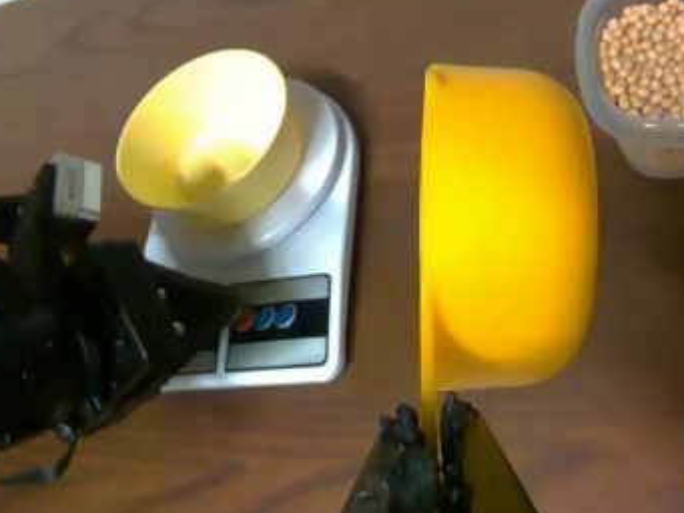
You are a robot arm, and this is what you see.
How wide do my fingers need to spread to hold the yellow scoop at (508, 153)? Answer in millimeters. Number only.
27

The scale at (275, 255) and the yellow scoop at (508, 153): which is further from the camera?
scale

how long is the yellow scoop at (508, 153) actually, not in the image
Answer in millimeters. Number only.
53

